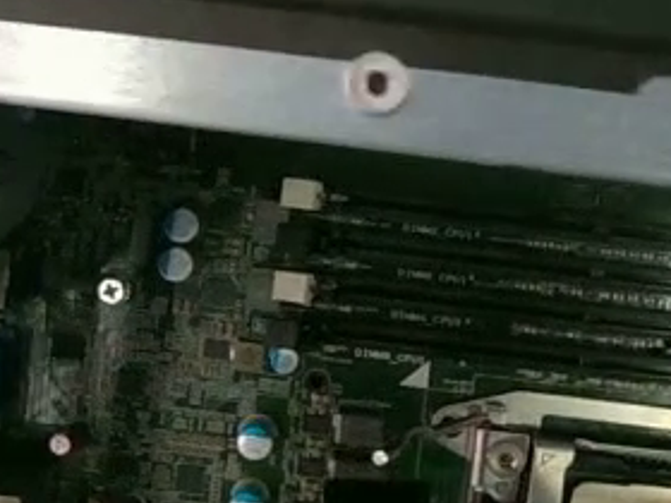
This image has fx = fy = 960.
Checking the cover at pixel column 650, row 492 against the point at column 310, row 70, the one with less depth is the point at column 310, row 70.
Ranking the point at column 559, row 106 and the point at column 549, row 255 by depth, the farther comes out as the point at column 549, row 255.
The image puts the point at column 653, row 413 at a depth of 225 mm.
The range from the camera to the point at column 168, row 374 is 224 mm.
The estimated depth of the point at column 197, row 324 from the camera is 223 mm.
